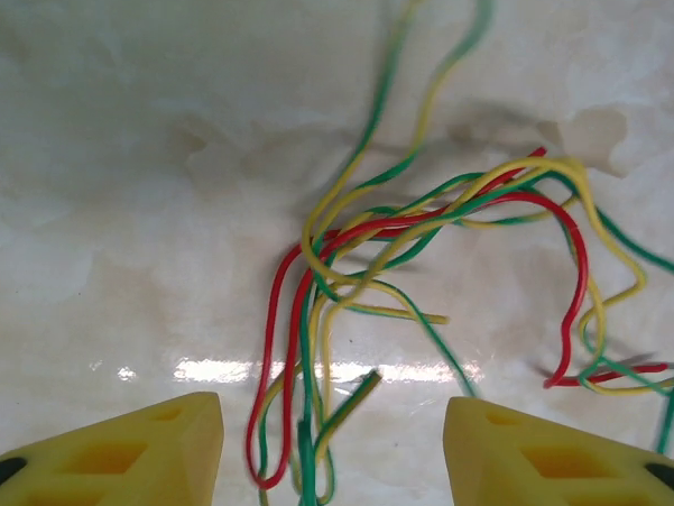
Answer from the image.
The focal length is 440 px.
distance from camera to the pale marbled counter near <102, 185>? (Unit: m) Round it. 0.14 m
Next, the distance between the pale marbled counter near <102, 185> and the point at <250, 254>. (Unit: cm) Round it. 5 cm
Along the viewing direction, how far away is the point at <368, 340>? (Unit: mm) 173 mm
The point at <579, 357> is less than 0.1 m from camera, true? No
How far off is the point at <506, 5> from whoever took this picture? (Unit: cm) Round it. 15 cm
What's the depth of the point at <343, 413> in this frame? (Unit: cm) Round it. 18 cm
